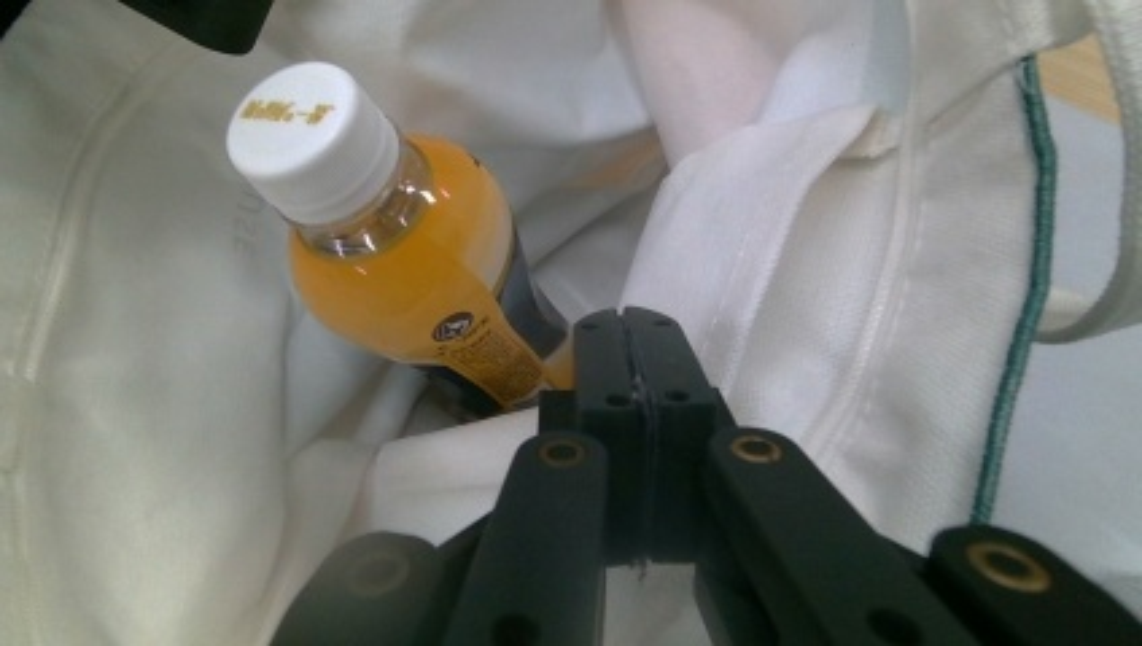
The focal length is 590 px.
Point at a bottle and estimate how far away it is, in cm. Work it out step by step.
Position in the image: (413, 283)
Opposite edges: (299, 293), (500, 190)
Span in the image = √((500 − 299)² + (293 − 190)²) = 226 px
True span ≈ 5.6 cm
Depth = focal length × true span ÷ span in the image = 590 × 5.6 ÷ 226 = 14.6 cm
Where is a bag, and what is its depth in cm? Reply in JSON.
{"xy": [833, 195], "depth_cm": 11.4}
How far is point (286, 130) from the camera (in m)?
0.112
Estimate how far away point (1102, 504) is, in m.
0.199
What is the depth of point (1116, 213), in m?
0.237
